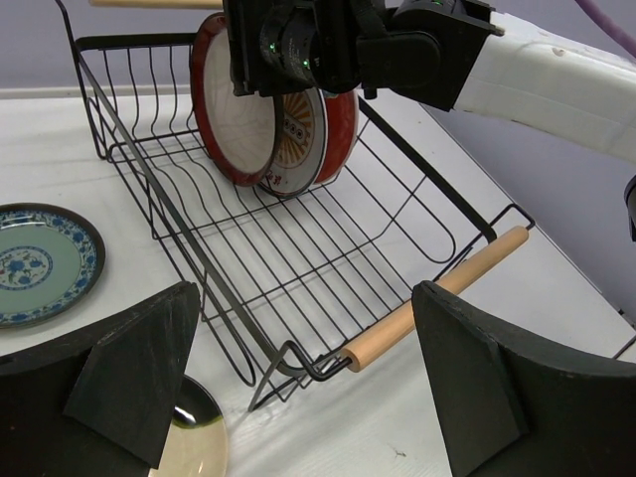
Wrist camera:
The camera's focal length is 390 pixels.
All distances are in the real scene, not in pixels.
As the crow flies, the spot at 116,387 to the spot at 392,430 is 39.4 cm.
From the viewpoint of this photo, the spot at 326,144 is 45.8 cm away.
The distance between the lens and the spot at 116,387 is 9.0 cm.
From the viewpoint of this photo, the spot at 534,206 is 81.9 cm away.
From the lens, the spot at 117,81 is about 60.0 cm away.
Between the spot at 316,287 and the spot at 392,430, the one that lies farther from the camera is the spot at 316,287.
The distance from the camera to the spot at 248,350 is 41.8 cm.
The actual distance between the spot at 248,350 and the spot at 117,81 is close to 47.4 cm.
